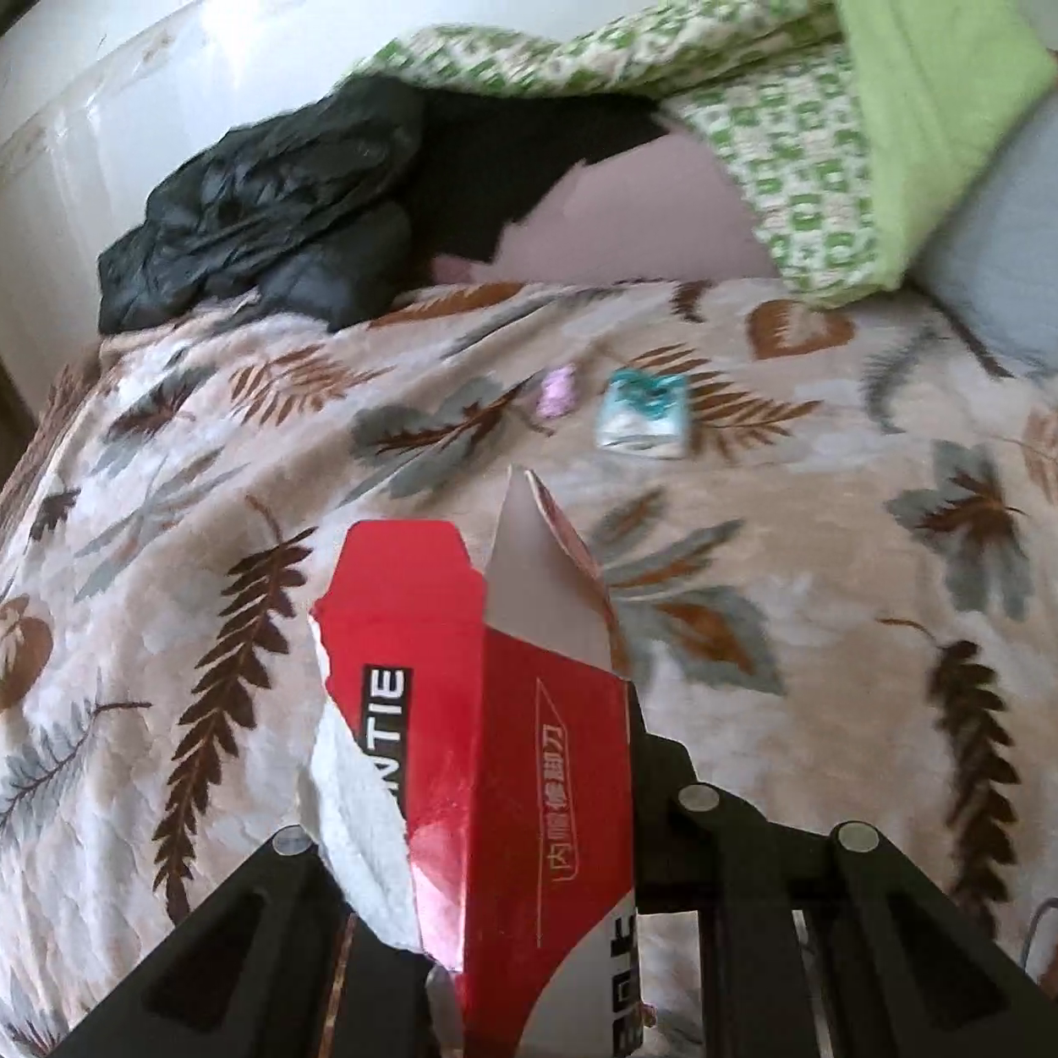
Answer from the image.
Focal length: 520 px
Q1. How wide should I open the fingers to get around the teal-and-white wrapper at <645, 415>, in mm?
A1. I'd say 58 millimeters.

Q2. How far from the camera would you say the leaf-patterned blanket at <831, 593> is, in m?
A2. Close to 0.245 meters.

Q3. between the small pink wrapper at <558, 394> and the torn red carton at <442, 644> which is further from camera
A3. The small pink wrapper is further away.

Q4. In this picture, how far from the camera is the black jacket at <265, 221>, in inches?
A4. It's about 14.7 inches away.

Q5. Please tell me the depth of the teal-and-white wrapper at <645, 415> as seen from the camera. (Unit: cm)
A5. Approximately 31.2 centimeters.

